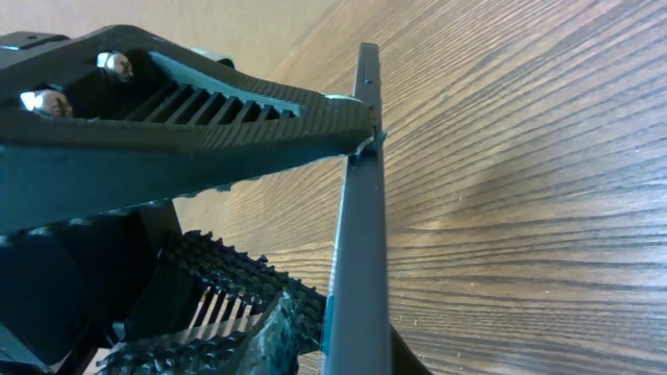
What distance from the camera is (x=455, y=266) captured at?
216 mm

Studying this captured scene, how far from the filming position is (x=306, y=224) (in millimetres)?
374

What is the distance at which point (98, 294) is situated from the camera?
0.331 ft

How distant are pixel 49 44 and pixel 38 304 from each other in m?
0.062

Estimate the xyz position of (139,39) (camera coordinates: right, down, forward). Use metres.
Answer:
(-0.048, -0.037, 0.085)

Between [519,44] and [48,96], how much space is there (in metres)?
0.260

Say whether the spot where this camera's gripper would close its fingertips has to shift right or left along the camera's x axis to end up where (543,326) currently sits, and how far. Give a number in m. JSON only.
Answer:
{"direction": "right", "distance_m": 0.106}

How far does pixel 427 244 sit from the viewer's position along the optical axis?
0.780 feet

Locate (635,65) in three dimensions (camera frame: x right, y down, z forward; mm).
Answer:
(155, -62, 171)

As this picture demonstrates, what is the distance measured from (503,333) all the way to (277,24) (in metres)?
0.547

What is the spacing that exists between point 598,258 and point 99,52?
8.16 inches

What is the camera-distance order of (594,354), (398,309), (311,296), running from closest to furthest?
1. (311,296)
2. (594,354)
3. (398,309)

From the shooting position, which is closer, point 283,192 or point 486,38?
point 486,38

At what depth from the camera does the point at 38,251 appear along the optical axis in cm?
7.7

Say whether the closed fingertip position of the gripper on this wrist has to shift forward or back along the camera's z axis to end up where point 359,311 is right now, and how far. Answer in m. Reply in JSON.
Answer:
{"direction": "back", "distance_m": 0.041}

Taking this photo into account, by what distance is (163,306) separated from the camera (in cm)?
11.9

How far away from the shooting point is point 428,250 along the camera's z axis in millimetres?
235

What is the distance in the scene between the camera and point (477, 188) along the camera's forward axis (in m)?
0.221

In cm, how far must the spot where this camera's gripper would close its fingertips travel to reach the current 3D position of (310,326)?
2.2

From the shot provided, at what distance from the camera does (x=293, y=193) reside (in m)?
0.424

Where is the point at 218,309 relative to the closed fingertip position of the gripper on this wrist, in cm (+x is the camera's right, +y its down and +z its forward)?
(-4.0, 0.9, 2.6)

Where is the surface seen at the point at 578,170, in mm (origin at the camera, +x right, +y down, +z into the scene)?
(131, -8, 177)

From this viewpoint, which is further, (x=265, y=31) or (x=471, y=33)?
(x=265, y=31)

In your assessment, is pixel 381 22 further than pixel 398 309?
Yes

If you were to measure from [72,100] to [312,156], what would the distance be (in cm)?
4.8

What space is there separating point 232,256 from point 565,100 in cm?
20.0

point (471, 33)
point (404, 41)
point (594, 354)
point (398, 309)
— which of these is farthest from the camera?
point (404, 41)
